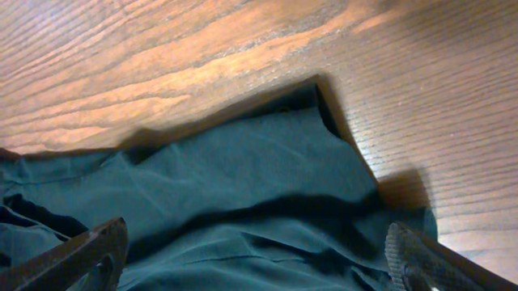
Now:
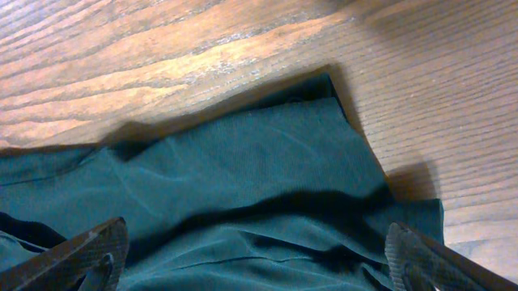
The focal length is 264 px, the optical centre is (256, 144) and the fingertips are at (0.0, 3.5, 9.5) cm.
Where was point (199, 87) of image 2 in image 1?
[201, 97]
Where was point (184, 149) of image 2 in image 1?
[186, 154]
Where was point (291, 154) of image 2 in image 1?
[283, 160]
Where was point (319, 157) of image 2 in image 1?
[309, 163]
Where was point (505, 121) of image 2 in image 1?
[498, 129]
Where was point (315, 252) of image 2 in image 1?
[308, 254]
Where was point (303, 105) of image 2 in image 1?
[288, 115]
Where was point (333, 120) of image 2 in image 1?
[318, 128]
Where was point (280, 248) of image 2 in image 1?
[276, 249]
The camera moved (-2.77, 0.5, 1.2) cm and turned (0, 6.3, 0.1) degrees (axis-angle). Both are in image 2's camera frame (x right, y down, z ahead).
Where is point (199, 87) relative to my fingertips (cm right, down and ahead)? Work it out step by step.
Match in image 1: (201, 97)
Lens distortion: small
With the camera's turn undone = (201, 97) rotated by (0, -6.3, -0.1) degrees = (170, 96)
Shift in x = 170 - 199 = -29 px
Pixels from centre = 170 - 256 = -86 px
Depth = (focal length · move right - pixels from centre · move ahead) / shift = (264 · (-2.77) - (-86) · 1.2) / (-29) = (-731.28 - (-103.2)) / (-29) = -628.08 / (-29) = 21.7 cm
Right of the camera = (x - centre x) · depth / focal length = (199 - 256) · 21.7 / 264 = -4.7 cm
Down from the camera = (y - centre y) · depth / focal length = (87 - 144) · 21.7 / 264 = -4.7 cm
Offset = (right, down, depth) - fingertips = (-4.7, -4.7, 21.7) - (0.0, 3.5, 9.5) = (-4.7, -8.2, 12.2) cm
Between the fingers? no
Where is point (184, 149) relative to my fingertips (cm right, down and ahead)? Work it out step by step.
Match in image 1: (186, 154)
Lens distortion: small
With the camera's turn undone = (186, 154) rotated by (0, -6.3, -0.1) degrees = (154, 155)
Shift in x = 154 - 184 = -30 px
Pixels from centre = 154 - 256 = -102 px
Depth = (focal length · move right - pixels from centre · move ahead) / shift = (264 · (-2.77) - (-102) · 1.2) / (-30) = (-731.28 - (-122.4)) / (-30) = -608.88 / (-30) = 20.3 cm
Right of the camera = (x - centre x) · depth / focal length = (184 - 256) · 20.3 / 264 = -5.5 cm
Down from the camera = (y - centre y) · depth / focal length = (149 - 144) · 20.3 / 264 = 0.4 cm
Offset = (right, down, depth) - fingertips = (-5.5, 0.4, 20.3) - (0.0, 3.5, 9.5) = (-5.5, -3.1, 10.8) cm
Between the fingers? no
